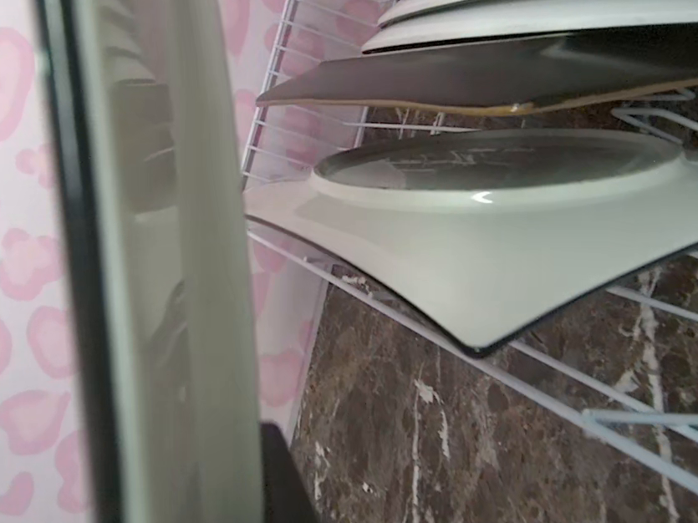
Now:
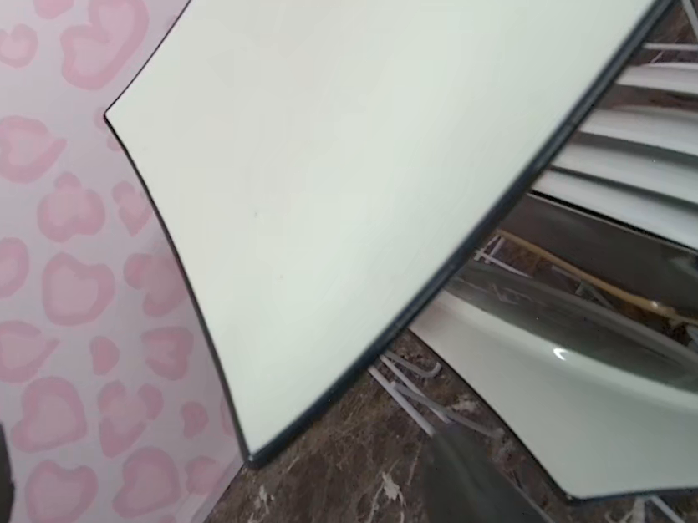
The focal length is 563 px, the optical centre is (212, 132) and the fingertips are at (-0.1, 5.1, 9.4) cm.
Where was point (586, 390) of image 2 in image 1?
[519, 219]
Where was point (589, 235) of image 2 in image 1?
[448, 65]
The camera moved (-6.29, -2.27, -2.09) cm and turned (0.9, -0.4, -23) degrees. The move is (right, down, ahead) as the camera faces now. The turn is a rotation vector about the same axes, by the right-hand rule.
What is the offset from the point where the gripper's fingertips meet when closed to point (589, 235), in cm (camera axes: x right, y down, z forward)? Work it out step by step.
In image 1: (448, 65)
Lens distortion: small
Without the rotation = (448, 65) rotated by (-0.9, 0.4, 23) degrees = (458, 172)
Shift in x = 458 − 589 = -131 px
Pixels from centre = 458 − 212 = 246 px
Depth = (focal length × move right − pixels from centre × move ahead) ÷ shift = (563 × (-6.29) − 246 × (-2.09)) ÷ (-131) = (-3541.27 − (-514.14)) ÷ (-131) = -3027.13 ÷ (-131) = 23.1 cm
Right of the camera ≈ 15.6 cm
Down from the camera ≈ 4.0 cm
From the fingertips = (right, down, depth) − fingertips = (15.6, 4.0, 23.1) − (-0.1, 5.1, 9.4) = (15.7, -1.1, 13.7) cm
Is that point where the fingertips would close? no
